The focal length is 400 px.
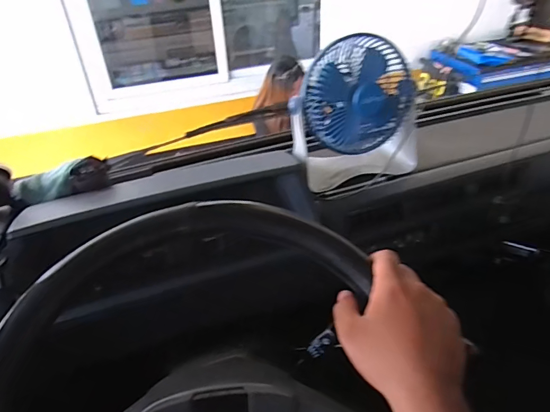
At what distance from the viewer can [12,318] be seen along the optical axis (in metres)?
0.33

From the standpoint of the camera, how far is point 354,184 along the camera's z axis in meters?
0.63

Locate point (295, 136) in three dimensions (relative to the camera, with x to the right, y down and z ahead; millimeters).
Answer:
(32, -105, 605)

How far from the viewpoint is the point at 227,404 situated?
13.90 inches

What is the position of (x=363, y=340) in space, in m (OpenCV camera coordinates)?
(0.074, 0.112, 0.336)

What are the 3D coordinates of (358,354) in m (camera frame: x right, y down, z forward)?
(0.070, 0.125, 0.337)

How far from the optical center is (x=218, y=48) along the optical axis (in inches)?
107.49

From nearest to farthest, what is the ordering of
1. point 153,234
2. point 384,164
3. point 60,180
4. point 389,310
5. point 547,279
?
point 389,310, point 153,234, point 60,180, point 384,164, point 547,279

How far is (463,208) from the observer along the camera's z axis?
645 millimetres

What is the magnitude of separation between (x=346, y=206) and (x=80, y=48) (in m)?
2.57

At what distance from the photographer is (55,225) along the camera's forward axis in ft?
1.51

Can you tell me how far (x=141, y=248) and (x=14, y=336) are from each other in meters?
0.12

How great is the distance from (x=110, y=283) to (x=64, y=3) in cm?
248.3

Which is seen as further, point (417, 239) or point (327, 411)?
point (417, 239)

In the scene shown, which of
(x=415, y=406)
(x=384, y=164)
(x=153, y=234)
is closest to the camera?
(x=415, y=406)

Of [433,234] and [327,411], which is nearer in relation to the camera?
[327,411]

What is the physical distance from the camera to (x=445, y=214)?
0.66 m

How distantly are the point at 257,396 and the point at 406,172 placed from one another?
43.4cm

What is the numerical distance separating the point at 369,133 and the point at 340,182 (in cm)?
8.7

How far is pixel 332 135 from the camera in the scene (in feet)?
1.97

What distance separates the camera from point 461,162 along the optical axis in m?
0.67

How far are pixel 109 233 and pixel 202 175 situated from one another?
0.27m
